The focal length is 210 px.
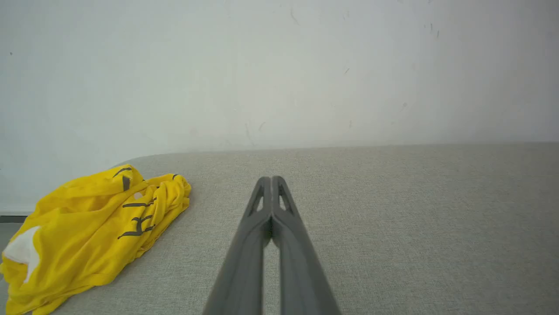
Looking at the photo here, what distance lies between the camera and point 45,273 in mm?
187

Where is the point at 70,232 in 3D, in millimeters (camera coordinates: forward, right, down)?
(209, -208, 81)

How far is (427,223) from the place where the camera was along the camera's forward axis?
10.12 inches

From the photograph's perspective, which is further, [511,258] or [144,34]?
[144,34]

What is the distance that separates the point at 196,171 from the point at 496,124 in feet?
2.450

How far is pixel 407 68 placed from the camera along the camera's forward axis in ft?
1.556

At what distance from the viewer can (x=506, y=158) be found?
1.271 ft

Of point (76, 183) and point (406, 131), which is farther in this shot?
point (406, 131)

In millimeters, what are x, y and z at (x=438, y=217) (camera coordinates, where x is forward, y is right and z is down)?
(266, 200, 81)

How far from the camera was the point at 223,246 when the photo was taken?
245 millimetres

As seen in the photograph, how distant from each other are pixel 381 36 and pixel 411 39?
2.48 inches

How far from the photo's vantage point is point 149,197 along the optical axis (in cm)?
26.5

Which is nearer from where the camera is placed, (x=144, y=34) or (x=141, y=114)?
(x=144, y=34)

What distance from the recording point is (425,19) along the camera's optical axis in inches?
16.50

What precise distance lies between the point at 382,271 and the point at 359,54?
416mm

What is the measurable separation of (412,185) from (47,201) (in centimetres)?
46.8

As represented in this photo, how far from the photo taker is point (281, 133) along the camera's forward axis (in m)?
0.571

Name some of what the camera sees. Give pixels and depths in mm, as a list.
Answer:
- garment (92,231): 219 mm
